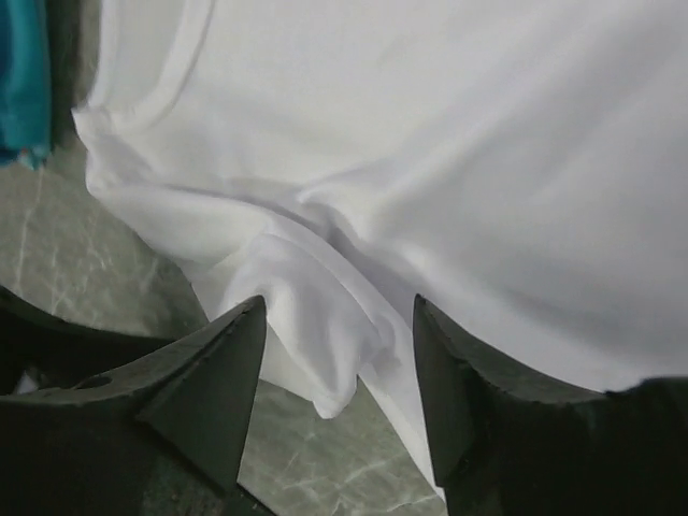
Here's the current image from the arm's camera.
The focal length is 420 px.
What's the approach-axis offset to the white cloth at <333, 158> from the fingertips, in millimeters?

Roughly 84 millimeters ahead of the tips.

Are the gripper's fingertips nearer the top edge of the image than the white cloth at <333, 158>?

No.

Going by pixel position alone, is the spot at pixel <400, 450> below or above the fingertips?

In the 2D image, the spot at pixel <400, 450> is below the fingertips.

